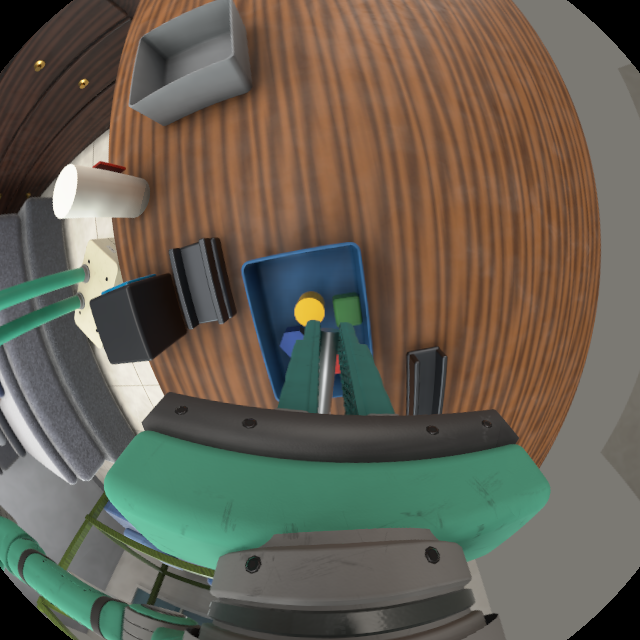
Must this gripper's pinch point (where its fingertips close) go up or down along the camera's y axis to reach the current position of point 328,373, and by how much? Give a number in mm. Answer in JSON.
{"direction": "down", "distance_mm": 32}

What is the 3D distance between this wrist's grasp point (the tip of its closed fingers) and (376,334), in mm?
115

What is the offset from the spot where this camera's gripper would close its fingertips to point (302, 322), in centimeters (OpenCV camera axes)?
(-2.6, -1.0, 5.3)

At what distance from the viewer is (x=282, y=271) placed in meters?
0.279

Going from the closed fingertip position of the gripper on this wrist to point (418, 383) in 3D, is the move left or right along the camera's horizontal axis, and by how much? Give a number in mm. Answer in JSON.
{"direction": "right", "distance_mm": 117}

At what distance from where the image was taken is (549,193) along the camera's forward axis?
22.3cm

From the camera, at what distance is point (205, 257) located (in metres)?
0.240

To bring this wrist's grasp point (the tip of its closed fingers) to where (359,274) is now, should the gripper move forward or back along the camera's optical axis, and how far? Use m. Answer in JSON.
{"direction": "forward", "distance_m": 0.037}

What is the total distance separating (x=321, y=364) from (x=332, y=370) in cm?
1.1

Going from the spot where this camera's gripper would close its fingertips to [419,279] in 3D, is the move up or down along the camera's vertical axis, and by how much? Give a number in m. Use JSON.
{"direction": "up", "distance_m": 0.062}

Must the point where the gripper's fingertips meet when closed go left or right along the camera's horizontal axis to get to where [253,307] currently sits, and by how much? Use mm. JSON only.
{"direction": "left", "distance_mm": 77}

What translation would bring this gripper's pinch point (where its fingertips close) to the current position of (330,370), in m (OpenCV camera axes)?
(0.001, 0.029, -0.010)

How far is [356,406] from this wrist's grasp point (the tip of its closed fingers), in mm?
112

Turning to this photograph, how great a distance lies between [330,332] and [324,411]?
0.073m

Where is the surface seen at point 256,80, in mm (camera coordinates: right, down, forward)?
(-83, -312, 199)

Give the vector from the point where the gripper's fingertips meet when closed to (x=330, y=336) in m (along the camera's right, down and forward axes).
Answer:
(0.001, 0.001, -0.017)

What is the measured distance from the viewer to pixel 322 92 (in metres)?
0.207

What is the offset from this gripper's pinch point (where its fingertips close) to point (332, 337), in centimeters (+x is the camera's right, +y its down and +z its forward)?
(0.2, 0.2, -1.6)

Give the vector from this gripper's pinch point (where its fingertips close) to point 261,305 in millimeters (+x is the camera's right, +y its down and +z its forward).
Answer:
(-75, -29, 70)
